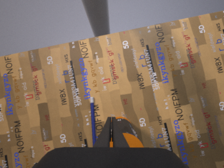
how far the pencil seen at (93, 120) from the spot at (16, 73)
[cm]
23.6 cm
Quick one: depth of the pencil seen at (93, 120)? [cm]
25.1 cm
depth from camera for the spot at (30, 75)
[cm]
26.9 cm
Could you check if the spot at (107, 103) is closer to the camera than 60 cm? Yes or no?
yes
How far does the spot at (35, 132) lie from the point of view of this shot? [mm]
260 mm
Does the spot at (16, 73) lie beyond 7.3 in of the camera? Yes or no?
yes
